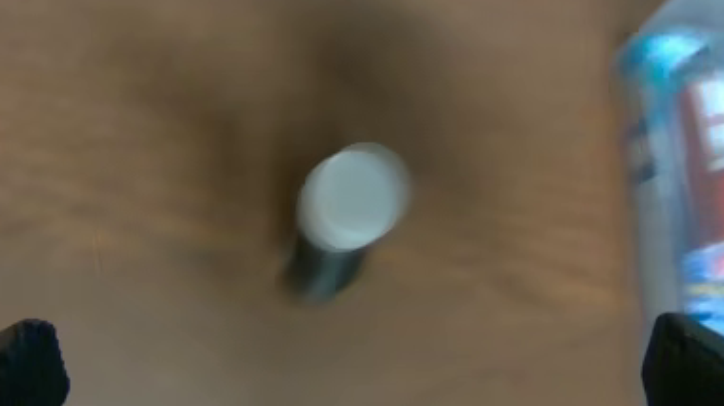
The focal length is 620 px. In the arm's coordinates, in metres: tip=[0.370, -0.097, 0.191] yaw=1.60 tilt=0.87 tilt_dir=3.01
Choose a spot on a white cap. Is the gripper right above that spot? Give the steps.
White cap: pixel (355, 190)
Spot straight below the gripper: (253, 374)
Gap right in the picture ~ 0.023 m
Gap up in the picture ~ 0.054 m
Picture right, in the arm's axes = (cos(yaw), sin(yaw)) = (cos(1.60), sin(1.60)) = (-0.029, 1.000)
Picture up, in the arm's axes = (-sin(yaw), cos(yaw)) = (-1.000, -0.029)
Move = gap right * picture right + gap up * picture up = 0.023 * (-0.029, 1.000) + 0.054 * (-1.000, -0.029) = (-0.055, 0.021) m
New position = tip + move = (0.370, -0.097) + (-0.055, 0.021) = (0.315, -0.076) m
Length of the move = sqrt((-0.055)**2 + 0.021**2) = 0.059 m
Lined up (within 0.02 m)? 0.059 >= 0.02, so no
